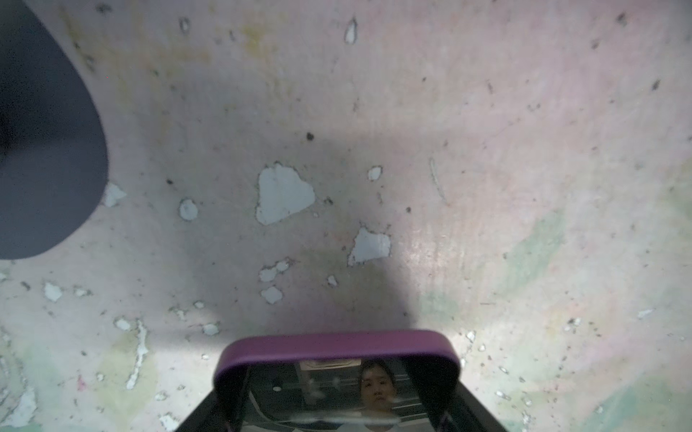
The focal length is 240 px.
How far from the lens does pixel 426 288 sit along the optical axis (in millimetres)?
97

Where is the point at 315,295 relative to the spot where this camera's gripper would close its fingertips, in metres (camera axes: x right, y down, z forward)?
(-0.007, -0.029, 0.001)

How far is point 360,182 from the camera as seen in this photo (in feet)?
0.262

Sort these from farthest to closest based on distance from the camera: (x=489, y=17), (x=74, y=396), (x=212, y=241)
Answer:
(x=74, y=396)
(x=212, y=241)
(x=489, y=17)

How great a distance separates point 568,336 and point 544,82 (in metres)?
0.103

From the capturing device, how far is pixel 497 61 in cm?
6.8

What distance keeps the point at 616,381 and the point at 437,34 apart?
176 mm

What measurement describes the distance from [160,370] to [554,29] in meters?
0.180

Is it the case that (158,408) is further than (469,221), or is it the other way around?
(158,408)

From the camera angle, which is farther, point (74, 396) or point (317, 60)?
point (74, 396)

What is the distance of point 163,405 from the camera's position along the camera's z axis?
0.117 metres

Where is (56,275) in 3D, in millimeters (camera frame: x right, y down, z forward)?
(-102, 13, 88)

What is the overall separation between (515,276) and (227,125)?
4.56 inches

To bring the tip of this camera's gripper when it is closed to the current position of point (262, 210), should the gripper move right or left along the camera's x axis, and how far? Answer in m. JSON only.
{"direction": "left", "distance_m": 0.024}

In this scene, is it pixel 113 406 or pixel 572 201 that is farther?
pixel 113 406

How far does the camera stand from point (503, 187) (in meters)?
0.083

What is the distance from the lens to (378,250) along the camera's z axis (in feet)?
0.292

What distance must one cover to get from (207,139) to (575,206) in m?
0.126

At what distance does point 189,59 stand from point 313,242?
0.060m

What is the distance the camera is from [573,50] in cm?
6.8

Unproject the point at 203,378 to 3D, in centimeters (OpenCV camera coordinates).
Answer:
(-6.1, 6.1, 11.1)

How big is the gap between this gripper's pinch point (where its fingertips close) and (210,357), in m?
0.056

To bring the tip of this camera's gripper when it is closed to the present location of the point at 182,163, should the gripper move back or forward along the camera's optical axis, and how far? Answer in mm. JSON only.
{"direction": "back", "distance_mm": 19}

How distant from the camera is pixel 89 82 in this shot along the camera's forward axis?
0.218 feet

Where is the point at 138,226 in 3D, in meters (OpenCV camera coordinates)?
(-0.067, -0.003, 0.082)

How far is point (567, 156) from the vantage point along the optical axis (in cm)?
7.9

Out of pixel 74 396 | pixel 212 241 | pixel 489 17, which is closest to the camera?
pixel 489 17
